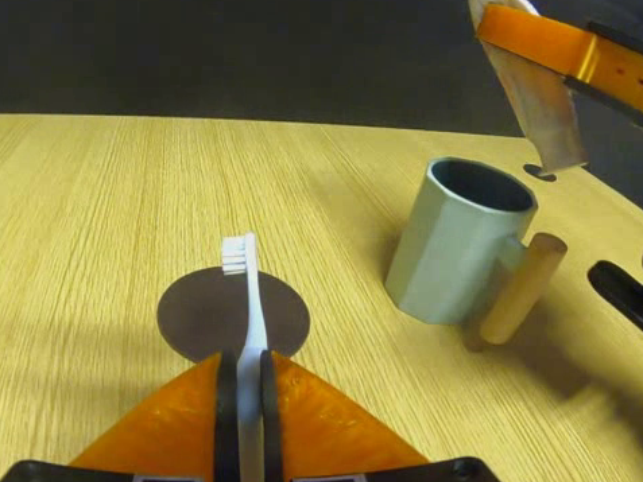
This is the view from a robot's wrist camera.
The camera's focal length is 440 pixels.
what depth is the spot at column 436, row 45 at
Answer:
498mm.
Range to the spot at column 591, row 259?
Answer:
381mm.
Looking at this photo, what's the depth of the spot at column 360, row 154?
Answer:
486mm.
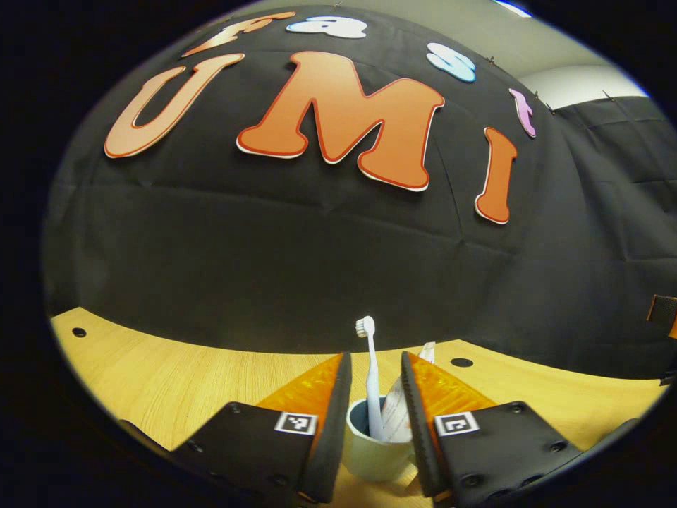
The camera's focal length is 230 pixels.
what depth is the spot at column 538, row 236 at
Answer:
562mm.
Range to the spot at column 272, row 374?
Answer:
309mm.
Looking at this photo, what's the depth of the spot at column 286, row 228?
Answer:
366mm.
